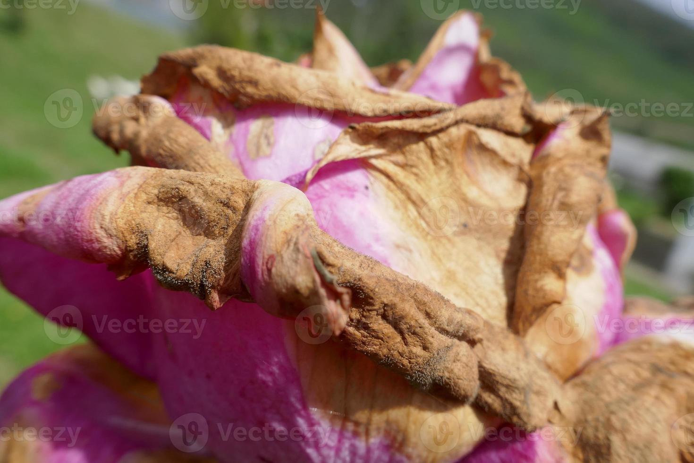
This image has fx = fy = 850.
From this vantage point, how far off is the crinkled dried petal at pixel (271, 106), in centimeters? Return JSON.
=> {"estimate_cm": 8.9}
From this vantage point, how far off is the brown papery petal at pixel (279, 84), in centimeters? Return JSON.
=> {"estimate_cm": 8.8}
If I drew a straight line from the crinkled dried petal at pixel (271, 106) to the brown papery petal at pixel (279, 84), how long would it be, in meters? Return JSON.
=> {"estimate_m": 0.003}
